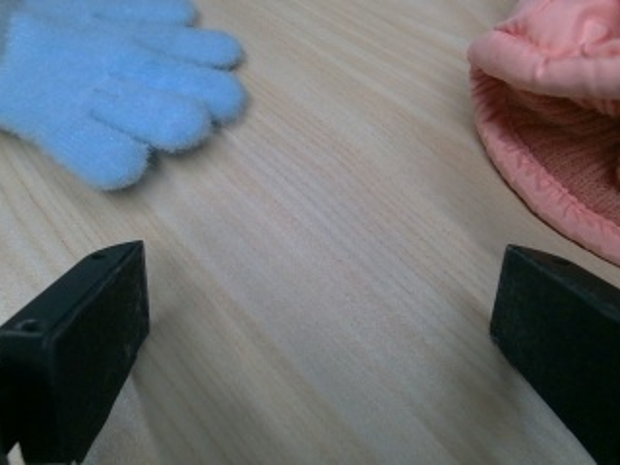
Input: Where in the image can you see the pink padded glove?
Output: (x=605, y=136)
